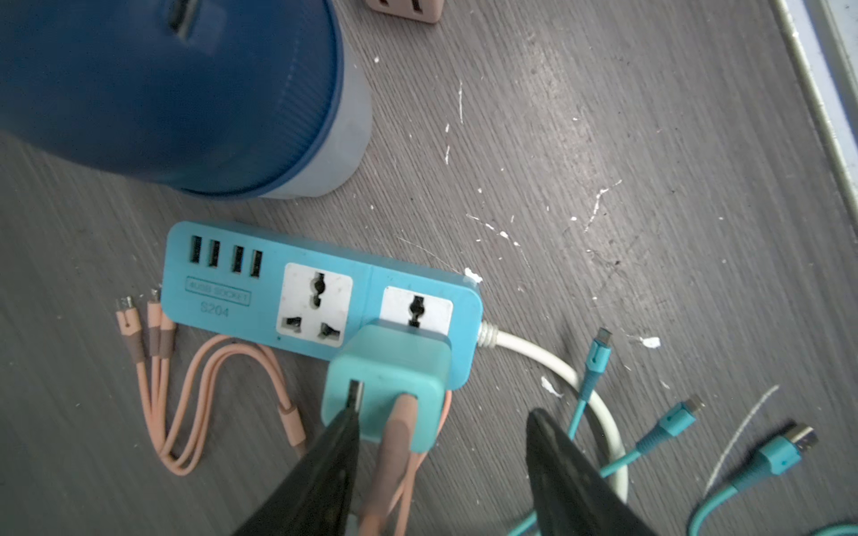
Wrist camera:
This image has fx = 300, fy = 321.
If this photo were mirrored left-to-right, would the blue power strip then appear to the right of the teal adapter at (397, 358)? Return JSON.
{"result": "yes"}
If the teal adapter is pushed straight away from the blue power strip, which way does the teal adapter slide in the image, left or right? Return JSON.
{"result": "right"}
